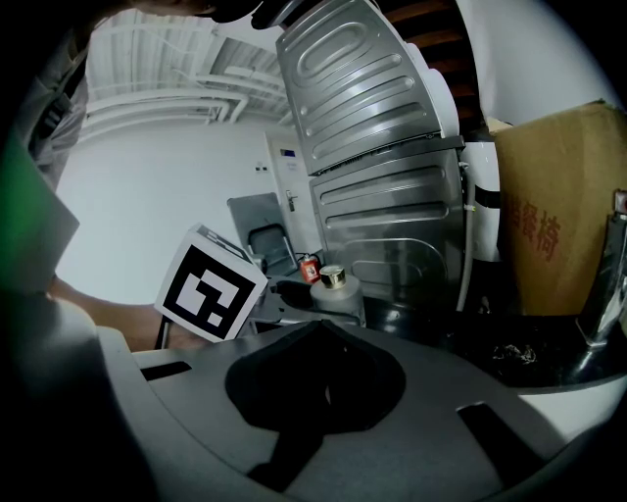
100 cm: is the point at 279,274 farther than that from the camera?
Yes.
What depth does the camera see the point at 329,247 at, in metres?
Close to 0.597 m.
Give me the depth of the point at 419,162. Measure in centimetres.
I'd estimate 30.2 cm.
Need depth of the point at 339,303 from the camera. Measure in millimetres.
Looks like 151 mm.
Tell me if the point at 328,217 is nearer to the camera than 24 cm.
No.
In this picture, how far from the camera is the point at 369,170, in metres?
It's about 0.392 m away.
